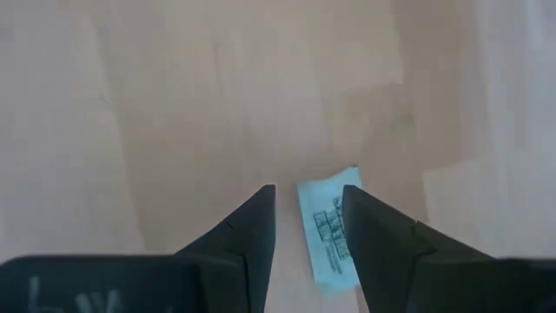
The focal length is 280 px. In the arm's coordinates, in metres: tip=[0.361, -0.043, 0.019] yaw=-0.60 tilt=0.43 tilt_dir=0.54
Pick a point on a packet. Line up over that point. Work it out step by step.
Packet: at (328, 234)
Spot straight below the gripper: (291, 197)
Gap right in the picture ~ 0.020 m
Gap up in the picture ~ -0.018 m
Picture right, in the arm's axes = (cos(yaw), sin(yaw)) = (cos(-0.60), sin(-0.60)) = (0.825, -0.565)
Picture up, in the arm's axes = (-sin(yaw), cos(yaw)) = (0.565, 0.825)
Move = gap right * picture right + gap up * picture up = 0.020 * (0.825, -0.565) + (-0.018) * (0.565, 0.825) = (0.006, -0.026) m
New position = tip + move = (0.361, -0.043) + (0.006, -0.026) = (0.367, -0.069) m
Distance to move = sqrt(0.006**2 + (-0.026)**2) = 0.027 m
Lined up before the move (within 0.02 m)? 0.027 >= 0.02, so no
